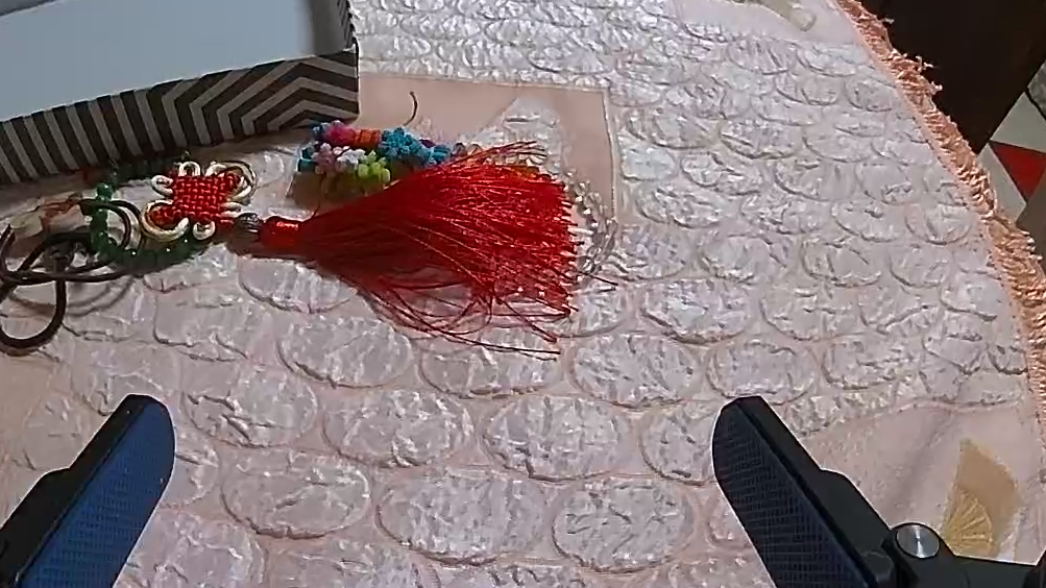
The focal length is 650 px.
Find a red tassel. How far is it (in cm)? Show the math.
Pixel: (465, 244)
Opposite edges: (260, 233), (575, 244)
Apparent size = √((575 - 260)² + (244 - 233)²) = 315 px
True size ≈ 11.5 cm
Distance = focal length × true size / apparent size = 650 × 11.5 / 315 = 23.7 cm
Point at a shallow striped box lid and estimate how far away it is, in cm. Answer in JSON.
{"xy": [273, 94], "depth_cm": 26.7}
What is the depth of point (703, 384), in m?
0.194
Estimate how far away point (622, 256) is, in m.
0.233
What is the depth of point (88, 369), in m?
0.197
